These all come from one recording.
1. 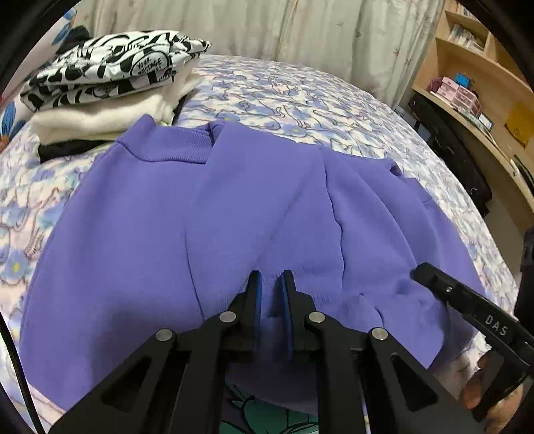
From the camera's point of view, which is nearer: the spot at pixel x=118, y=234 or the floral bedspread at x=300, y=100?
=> The spot at pixel x=118, y=234
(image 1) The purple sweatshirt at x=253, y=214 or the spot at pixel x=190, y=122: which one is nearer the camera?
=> The purple sweatshirt at x=253, y=214
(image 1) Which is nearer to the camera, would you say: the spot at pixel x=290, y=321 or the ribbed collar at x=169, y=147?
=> The spot at pixel x=290, y=321
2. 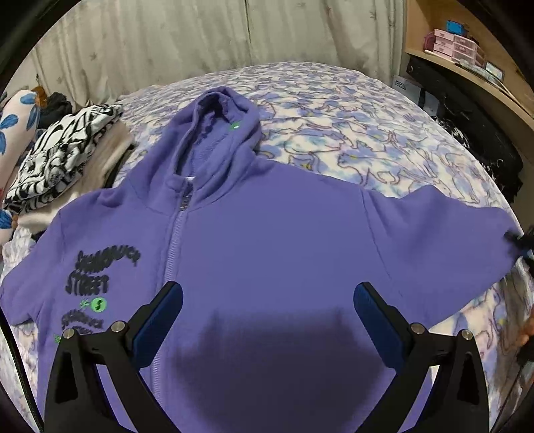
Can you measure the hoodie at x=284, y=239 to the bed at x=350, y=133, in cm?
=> 29.5 centimetres
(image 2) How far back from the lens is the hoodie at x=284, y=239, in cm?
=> 21.0 centimetres
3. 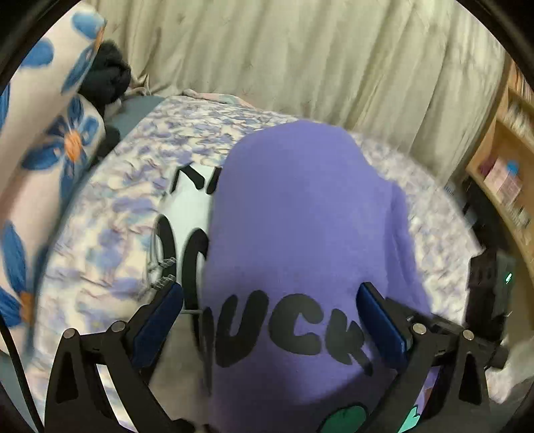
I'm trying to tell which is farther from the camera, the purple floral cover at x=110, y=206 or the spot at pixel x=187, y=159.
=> The spot at pixel x=187, y=159
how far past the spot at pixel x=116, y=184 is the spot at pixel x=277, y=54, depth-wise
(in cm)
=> 33.5 centimetres
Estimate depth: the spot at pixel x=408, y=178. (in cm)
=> 70.8 centimetres
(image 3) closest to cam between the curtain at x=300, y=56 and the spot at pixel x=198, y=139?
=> The spot at pixel x=198, y=139
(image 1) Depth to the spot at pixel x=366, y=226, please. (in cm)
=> 15.9 centimetres
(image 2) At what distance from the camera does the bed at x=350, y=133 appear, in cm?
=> 36.1 centimetres
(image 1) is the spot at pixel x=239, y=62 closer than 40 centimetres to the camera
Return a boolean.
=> False
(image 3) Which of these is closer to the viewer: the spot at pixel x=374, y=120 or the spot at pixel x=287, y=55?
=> The spot at pixel x=287, y=55
